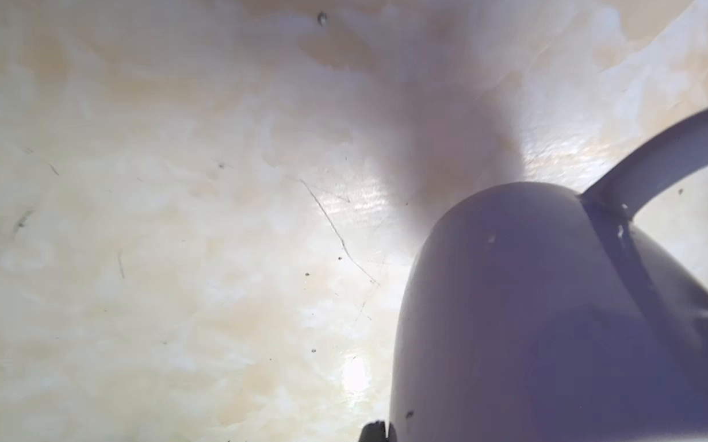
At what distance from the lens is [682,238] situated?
0.177 meters

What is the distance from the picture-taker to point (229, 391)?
0.225 metres

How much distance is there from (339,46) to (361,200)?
5.8 centimetres

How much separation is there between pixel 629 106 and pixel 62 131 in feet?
0.722

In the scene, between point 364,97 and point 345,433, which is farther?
point 345,433

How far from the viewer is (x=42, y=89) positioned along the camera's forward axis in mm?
149

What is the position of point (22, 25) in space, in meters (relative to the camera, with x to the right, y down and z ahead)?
(-0.107, -0.059, 0.139)

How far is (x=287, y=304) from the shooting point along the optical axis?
0.642ft

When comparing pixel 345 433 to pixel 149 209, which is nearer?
pixel 149 209

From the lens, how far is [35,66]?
0.145 metres

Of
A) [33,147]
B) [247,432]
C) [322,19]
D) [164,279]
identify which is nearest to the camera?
[322,19]

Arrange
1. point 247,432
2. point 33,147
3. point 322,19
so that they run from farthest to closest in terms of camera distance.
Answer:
point 247,432 > point 33,147 > point 322,19

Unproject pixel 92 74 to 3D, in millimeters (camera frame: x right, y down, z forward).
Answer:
(-89, -47, 146)

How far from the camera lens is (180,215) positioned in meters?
0.172

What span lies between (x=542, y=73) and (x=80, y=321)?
0.232 m

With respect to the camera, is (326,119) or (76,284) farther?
(76,284)

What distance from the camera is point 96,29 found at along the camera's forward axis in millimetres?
139

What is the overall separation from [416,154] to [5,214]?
16.8 cm

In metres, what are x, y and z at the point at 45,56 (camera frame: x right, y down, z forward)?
(-0.103, -0.052, 0.144)

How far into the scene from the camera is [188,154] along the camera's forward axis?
0.160 m

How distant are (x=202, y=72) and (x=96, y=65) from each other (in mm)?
35

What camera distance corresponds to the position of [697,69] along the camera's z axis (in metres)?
0.141

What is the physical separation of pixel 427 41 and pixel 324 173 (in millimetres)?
62
